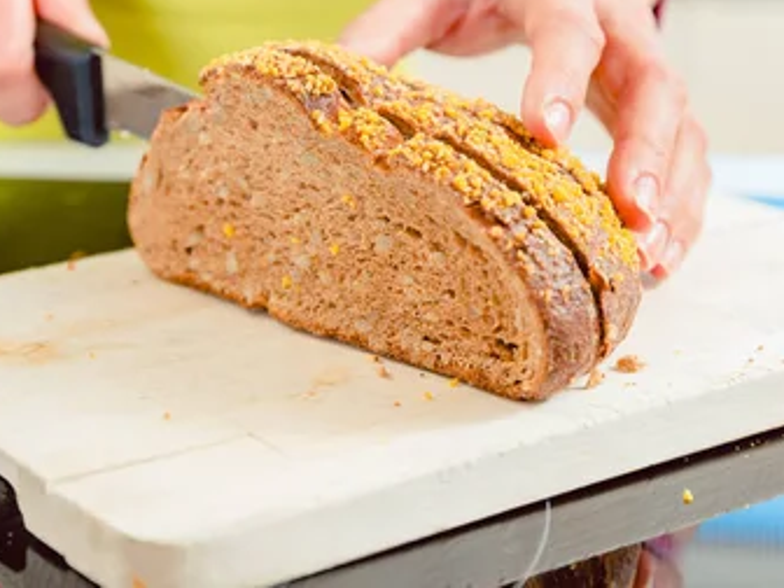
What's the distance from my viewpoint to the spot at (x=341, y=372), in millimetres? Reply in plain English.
Roughly 811 mm from the viewpoint.
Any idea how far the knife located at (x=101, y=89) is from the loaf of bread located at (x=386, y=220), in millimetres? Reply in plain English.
That's roughly 158 mm.
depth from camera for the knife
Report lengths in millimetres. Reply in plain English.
Somewhere near 941 mm.
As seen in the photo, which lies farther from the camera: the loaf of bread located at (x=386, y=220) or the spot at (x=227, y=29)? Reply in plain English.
That would be the spot at (x=227, y=29).
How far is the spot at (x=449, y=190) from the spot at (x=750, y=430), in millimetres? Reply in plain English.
Straight line: 115 mm.
